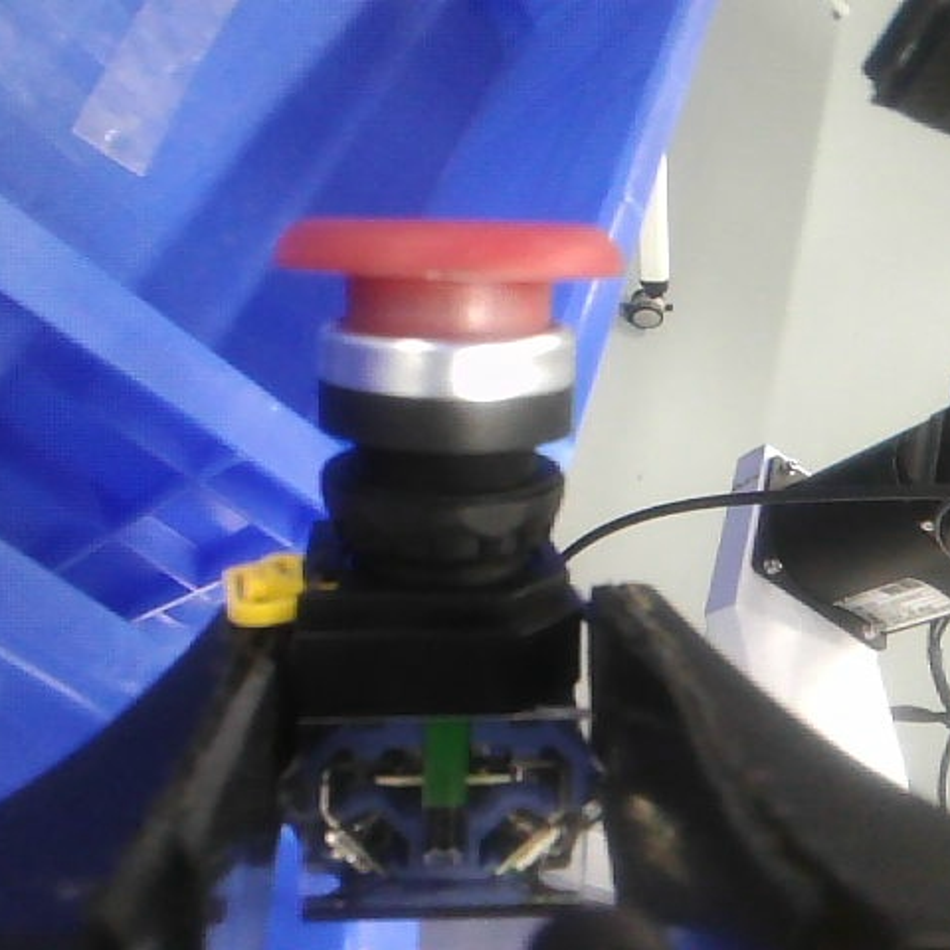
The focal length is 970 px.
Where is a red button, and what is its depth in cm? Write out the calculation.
Position in the image: (448, 246)
Edges: (449, 220), (449, 339)
Size in the image = 339 - 220 = 119 px
Actual size: about 1.2 cm
Depth = focal length * actual size / size in the image = 970 * 1.2 / 119 = 9.8 cm
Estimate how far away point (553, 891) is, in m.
0.109
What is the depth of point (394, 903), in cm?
11.0
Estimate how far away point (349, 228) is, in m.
0.096
